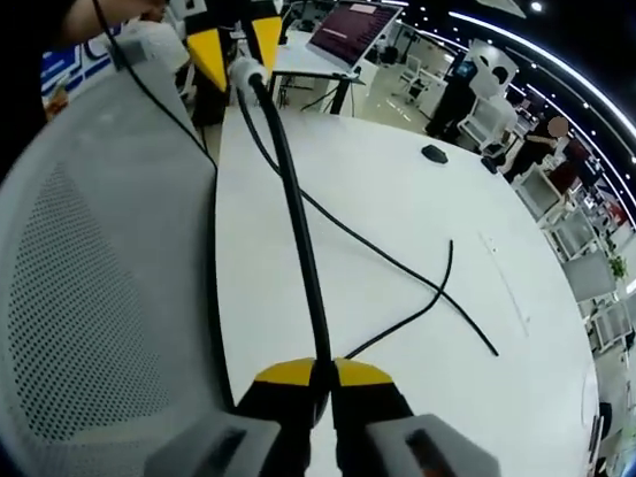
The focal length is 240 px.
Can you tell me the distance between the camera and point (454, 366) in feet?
0.92

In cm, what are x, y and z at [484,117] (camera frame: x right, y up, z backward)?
(181.8, 138.0, -197.5)

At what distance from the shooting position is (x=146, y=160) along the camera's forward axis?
215 millimetres

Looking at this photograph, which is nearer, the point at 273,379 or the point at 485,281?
the point at 273,379

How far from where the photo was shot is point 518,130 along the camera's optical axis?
2.24 meters

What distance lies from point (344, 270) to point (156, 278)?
0.24 meters

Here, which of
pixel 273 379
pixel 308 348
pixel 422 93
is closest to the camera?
pixel 273 379

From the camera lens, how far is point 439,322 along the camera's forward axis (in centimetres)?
32.2

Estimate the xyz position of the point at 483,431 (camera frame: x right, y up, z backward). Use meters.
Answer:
(0.255, -0.295, -0.215)

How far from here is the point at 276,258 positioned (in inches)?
12.66

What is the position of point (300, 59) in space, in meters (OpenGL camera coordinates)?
(-0.051, 0.489, -0.527)

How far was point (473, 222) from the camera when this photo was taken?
1.715ft

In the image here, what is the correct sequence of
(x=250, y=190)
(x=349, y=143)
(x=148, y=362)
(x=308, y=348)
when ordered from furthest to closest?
(x=349, y=143)
(x=250, y=190)
(x=308, y=348)
(x=148, y=362)

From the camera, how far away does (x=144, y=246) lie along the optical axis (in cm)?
20.0

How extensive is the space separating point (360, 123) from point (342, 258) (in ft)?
1.65

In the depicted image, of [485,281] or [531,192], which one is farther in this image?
[531,192]

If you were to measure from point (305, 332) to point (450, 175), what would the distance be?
2.091 feet

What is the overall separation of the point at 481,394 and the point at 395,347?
0.19 m

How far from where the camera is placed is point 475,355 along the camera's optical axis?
11.77 inches

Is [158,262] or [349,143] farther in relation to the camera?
[349,143]

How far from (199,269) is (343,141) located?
44.6 cm

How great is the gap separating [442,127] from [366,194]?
3.27 metres

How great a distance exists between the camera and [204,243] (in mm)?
318
